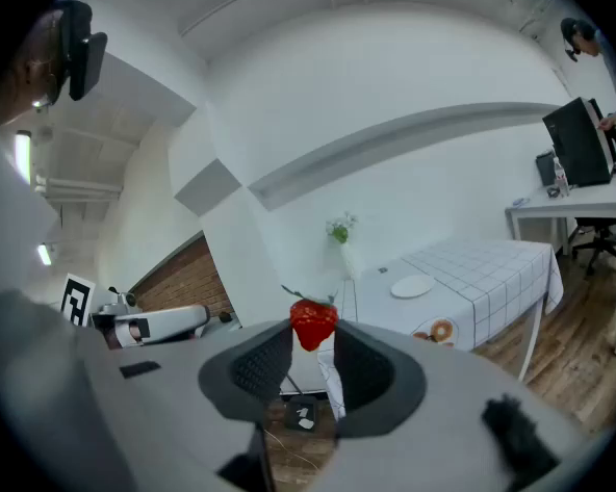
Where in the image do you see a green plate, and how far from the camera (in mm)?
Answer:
I can't find the green plate in this picture.
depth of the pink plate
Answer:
I don't see any pink plate in this image.
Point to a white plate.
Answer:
(412,287)
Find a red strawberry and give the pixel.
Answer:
(313,322)
